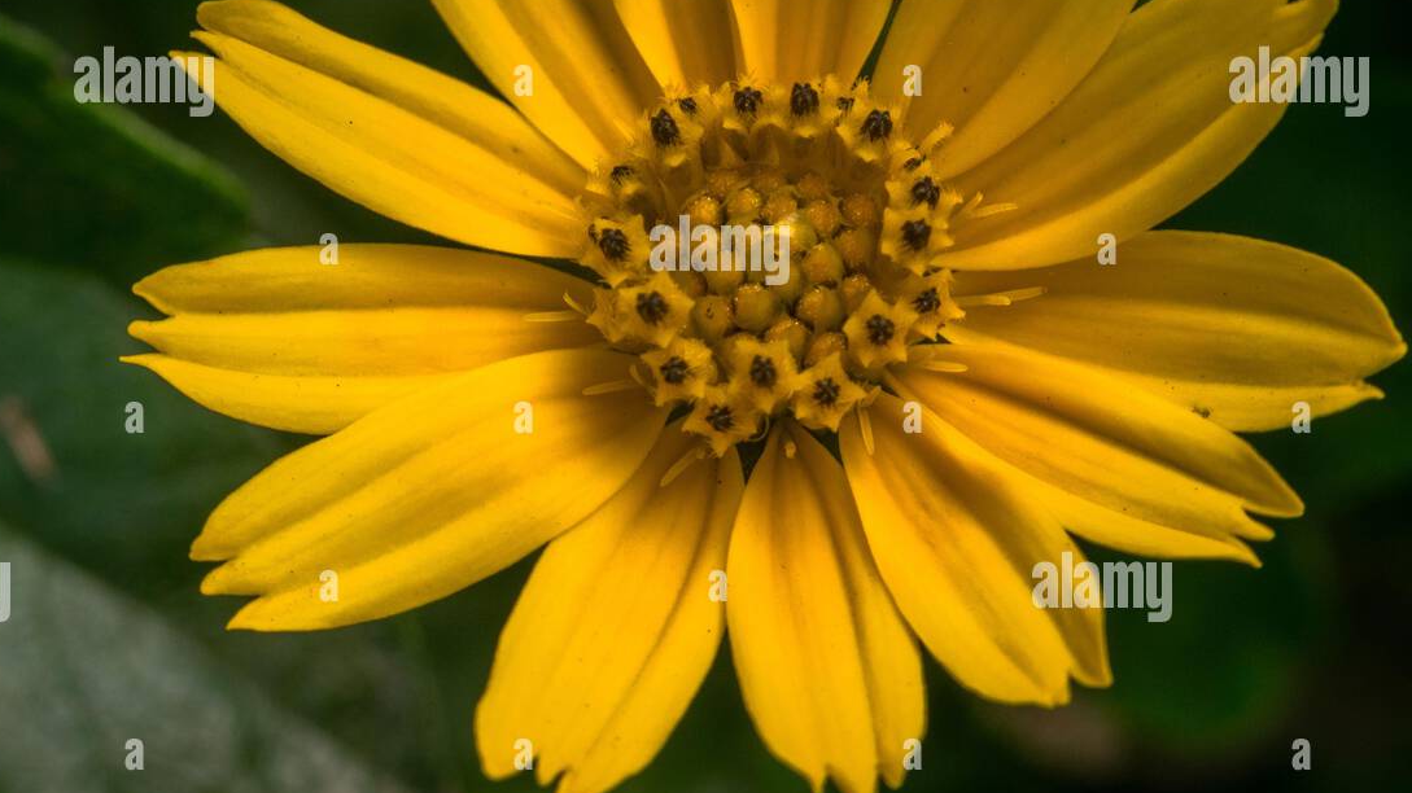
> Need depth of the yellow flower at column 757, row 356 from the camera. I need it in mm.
About 58 millimeters.
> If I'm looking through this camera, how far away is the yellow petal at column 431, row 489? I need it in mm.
About 55 millimeters.
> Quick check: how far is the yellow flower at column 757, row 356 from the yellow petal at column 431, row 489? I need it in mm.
About 8 millimeters.
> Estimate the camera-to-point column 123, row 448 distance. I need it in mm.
About 63 millimeters.
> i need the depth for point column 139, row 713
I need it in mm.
About 63 millimeters.
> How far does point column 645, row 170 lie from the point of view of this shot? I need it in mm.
About 60 millimeters.
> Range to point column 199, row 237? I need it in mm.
About 60 millimeters.
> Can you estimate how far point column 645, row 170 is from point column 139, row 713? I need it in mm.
About 19 millimeters.
